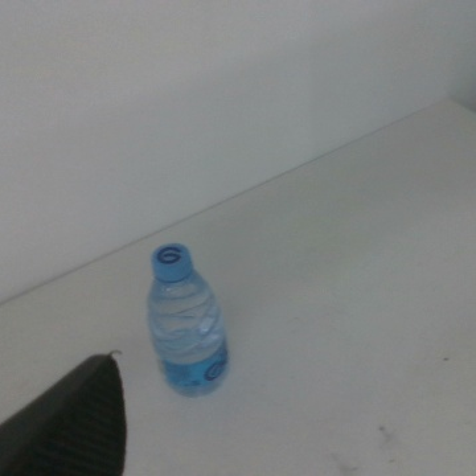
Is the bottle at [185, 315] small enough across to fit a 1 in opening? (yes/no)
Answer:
no
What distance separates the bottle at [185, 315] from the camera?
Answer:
I'd estimate 19.4 in.
